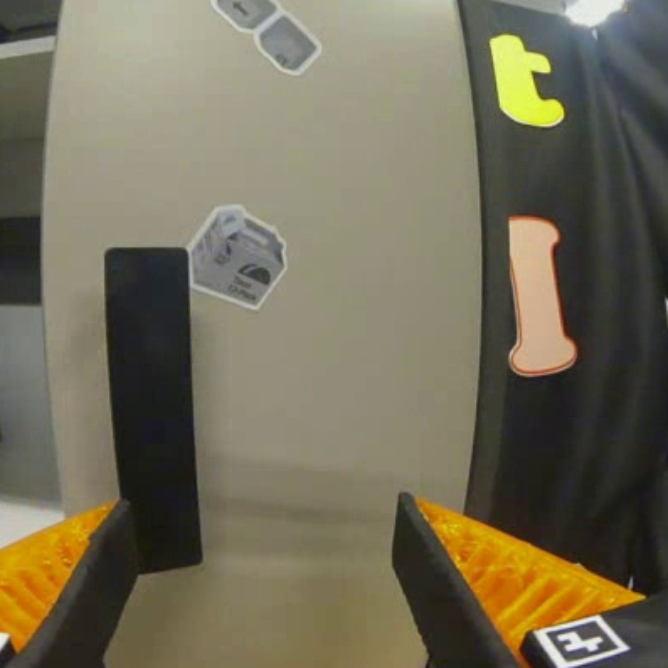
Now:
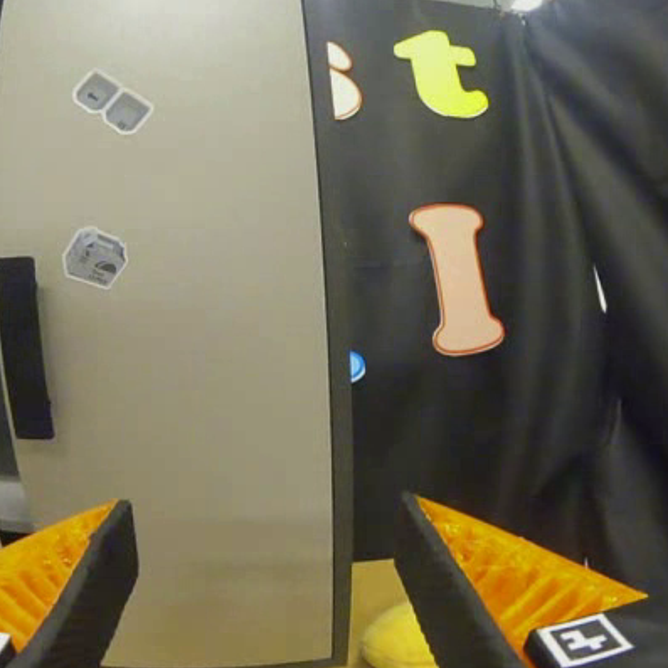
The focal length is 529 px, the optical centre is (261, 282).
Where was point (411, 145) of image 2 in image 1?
[498, 150]
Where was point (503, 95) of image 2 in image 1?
[577, 105]
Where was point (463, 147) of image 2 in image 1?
[541, 157]
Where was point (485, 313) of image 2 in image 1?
[559, 333]
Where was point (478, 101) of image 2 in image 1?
[554, 110]
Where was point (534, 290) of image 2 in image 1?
[604, 310]
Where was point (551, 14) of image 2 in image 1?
[625, 25]
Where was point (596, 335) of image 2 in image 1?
[663, 359]
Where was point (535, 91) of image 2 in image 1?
[608, 104]
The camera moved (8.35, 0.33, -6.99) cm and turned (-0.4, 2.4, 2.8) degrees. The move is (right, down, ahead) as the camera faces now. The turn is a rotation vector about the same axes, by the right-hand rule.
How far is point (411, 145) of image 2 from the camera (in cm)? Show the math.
In image 1: (498, 150)
Lens distortion: too large to triangulate
Depth ~ 101.4 cm
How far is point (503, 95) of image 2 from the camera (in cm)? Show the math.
In image 1: (577, 105)
Lens distortion: too large to triangulate
Depth ~ 110.7 cm
